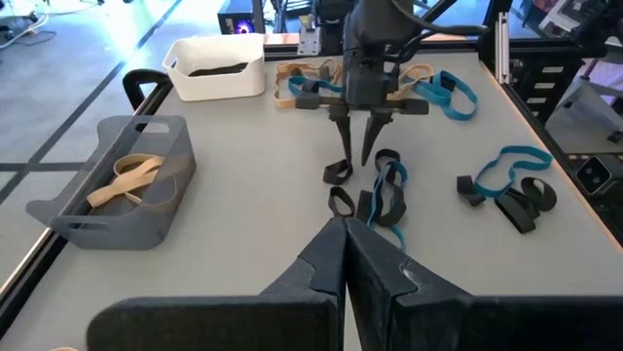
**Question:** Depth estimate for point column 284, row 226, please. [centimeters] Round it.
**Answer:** 42 centimeters

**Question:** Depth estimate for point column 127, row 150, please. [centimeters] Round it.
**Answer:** 50 centimeters

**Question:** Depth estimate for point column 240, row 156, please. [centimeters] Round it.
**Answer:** 53 centimeters

